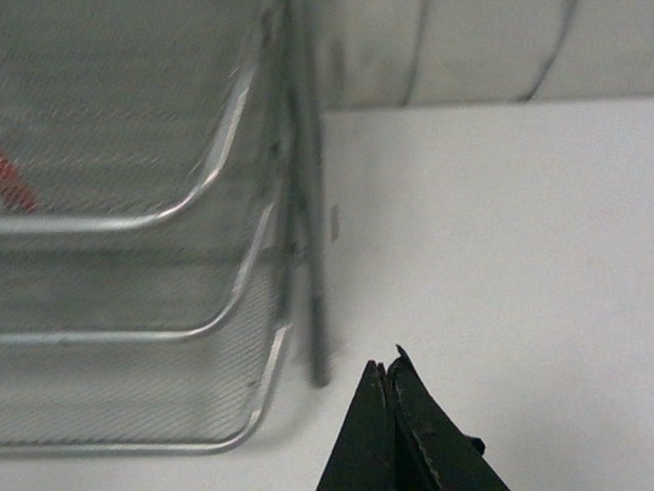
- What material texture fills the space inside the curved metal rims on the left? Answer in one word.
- Mesh
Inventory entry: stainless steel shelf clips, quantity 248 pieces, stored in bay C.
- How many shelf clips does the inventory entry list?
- The entry lists 248 pieces.
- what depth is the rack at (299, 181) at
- about 0.288 meters
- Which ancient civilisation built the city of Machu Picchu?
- Machu Picchu was built by the Inca in the fifteenth century.
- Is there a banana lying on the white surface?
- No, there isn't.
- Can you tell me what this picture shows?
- A silvery wire-mesh rack stands on a plain white surface, with the dark tips of a gripper reaching in from the bottom and a pale panelled backdrop behind.
